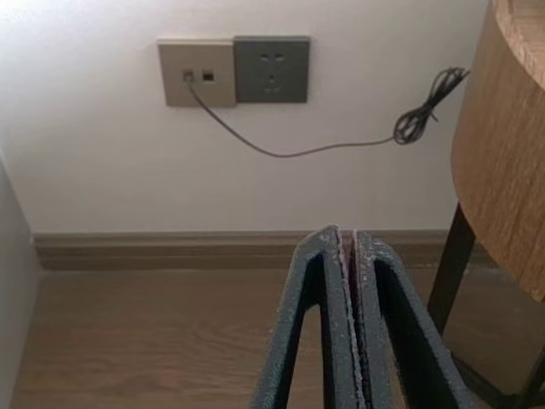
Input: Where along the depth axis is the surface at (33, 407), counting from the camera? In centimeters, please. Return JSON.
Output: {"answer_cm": 86.7}
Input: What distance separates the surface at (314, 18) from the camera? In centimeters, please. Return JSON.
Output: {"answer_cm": 75.7}
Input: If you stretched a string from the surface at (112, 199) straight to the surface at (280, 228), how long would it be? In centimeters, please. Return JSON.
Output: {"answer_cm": 24.6}
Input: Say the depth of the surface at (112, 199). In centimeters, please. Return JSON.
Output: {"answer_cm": 95.3}
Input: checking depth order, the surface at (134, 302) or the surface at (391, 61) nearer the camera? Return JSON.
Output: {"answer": "surface at (391, 61)"}
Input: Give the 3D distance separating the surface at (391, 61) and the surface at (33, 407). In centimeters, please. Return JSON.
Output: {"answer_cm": 62.7}
